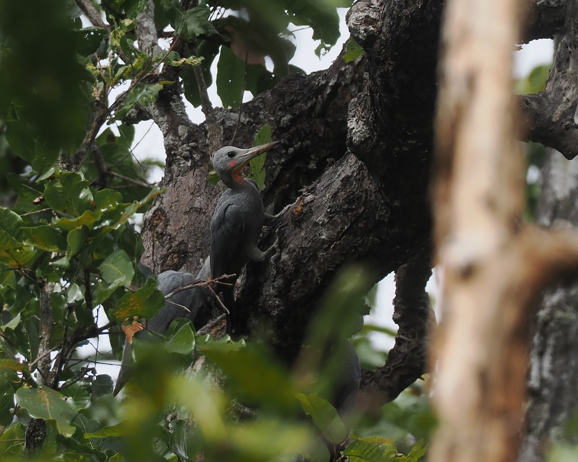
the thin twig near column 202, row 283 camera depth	1753 millimetres
